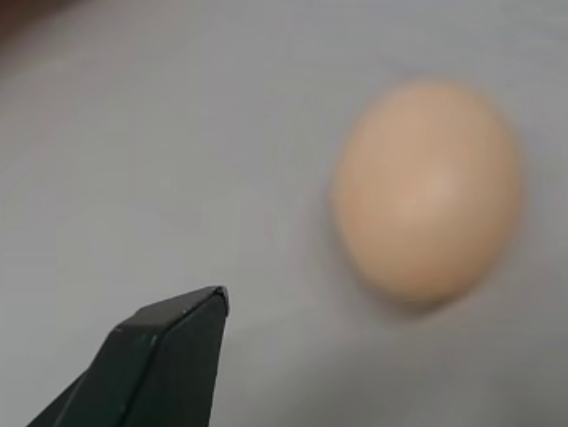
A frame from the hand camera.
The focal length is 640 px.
Operator: Estimate depth: the point at (x=440, y=360).
Options: 13 cm | 22 cm | 7 cm | 38 cm
Robot: 13 cm
Operator: Estimate depth: the point at (x=515, y=344).
Options: 5 cm | 13 cm | 3 cm | 8 cm
Robot: 13 cm
Operator: Estimate depth: the point at (x=340, y=229).
Options: 30 cm | 14 cm | 63 cm | 7 cm
Robot: 14 cm
